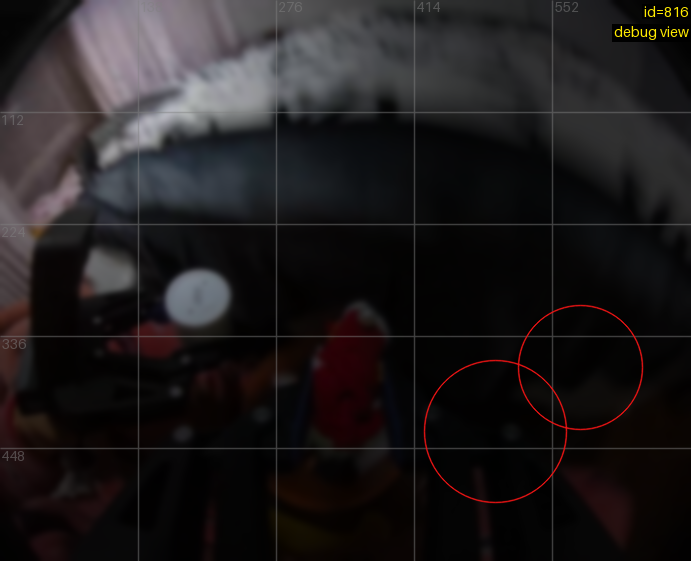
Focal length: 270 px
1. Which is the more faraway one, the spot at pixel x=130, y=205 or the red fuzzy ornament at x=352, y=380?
the spot at pixel x=130, y=205
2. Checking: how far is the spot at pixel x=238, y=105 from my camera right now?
~21.0 cm
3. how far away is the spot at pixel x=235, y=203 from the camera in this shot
~17.3 cm
